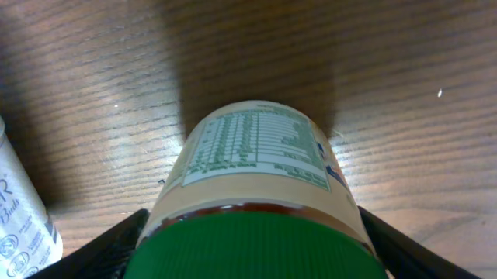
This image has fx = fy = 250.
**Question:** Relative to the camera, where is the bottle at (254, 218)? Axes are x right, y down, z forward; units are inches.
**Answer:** [0.1, 0.7, 2.3]

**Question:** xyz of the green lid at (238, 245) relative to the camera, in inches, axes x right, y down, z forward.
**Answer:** [-0.1, 0.9, 2.1]

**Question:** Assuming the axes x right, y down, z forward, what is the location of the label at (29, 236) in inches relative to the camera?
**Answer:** [-3.8, 1.7, 4.3]

